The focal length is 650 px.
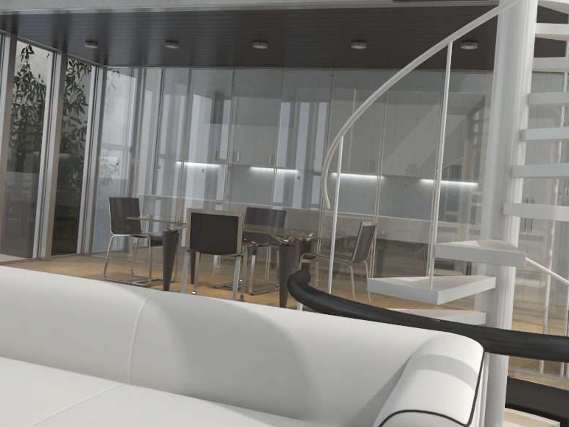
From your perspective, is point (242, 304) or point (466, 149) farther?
point (466, 149)

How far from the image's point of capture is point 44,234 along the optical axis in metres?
8.33

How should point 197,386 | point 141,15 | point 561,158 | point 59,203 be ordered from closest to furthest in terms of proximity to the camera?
point 197,386 → point 561,158 → point 141,15 → point 59,203

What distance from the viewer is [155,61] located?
8.46 metres

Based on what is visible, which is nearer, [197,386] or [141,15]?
[197,386]

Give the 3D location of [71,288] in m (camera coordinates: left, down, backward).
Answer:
(0.90, 0.32, -2.75)

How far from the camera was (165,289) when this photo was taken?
691 cm

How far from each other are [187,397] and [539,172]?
6.57 ft

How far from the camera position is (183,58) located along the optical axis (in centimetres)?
810

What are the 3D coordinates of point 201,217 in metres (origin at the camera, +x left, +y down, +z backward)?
(0.78, 0.03, -6.15)

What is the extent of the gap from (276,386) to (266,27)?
14.8ft

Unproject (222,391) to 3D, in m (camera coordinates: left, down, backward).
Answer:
(0.23, 0.66, -2.44)

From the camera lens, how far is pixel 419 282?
3028 millimetres

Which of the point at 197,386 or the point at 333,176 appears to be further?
the point at 333,176

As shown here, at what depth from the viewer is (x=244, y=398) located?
2413 mm

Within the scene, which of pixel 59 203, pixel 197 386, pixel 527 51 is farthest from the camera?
pixel 59 203

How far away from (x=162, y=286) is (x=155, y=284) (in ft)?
0.48

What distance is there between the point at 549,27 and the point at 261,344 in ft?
8.00

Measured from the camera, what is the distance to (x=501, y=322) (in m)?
3.57

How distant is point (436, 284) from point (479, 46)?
3.96 meters

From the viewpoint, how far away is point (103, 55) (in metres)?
8.32

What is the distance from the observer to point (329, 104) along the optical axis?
8.01m

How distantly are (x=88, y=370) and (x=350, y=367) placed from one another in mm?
1074
